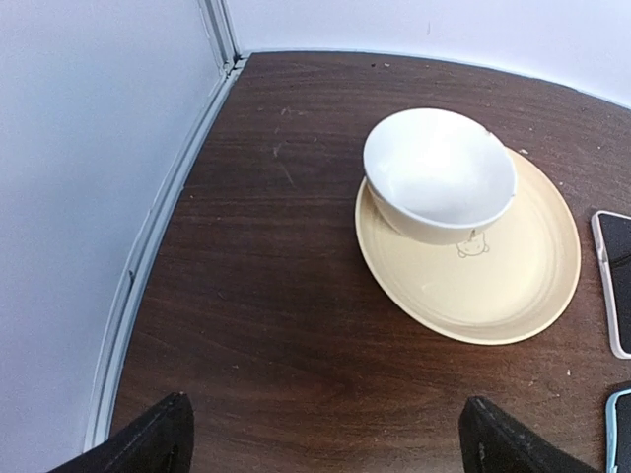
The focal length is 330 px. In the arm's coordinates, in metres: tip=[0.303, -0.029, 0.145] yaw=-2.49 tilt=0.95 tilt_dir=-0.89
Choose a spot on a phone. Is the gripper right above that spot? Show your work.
Phone: at (609, 227)
Where the gripper would land: (336, 420)
Gap right in the image ≈ 0.282 m
Gap up in the image ≈ 0.144 m
Image right, in the arm's axes = (cos(yaw), sin(yaw)) = (cos(-2.49), sin(-2.49)) = (-0.795, -0.606)
Image up, in the arm's axes = (-sin(yaw), cos(yaw)) = (0.606, -0.795)
Move = gap right * image right + gap up * image up = 0.282 * (-0.795, -0.606) + 0.144 * (0.606, -0.795) = (-0.137, -0.285) m
New position = tip + move = (0.303, -0.029) + (-0.137, -0.285) = (0.166, -0.314) m
Length of the move = sqrt((-0.137)^2 + (-0.285)^2) = 0.316 m
Lined up (within 0.02 m)? 0.316 >= 0.02, so no
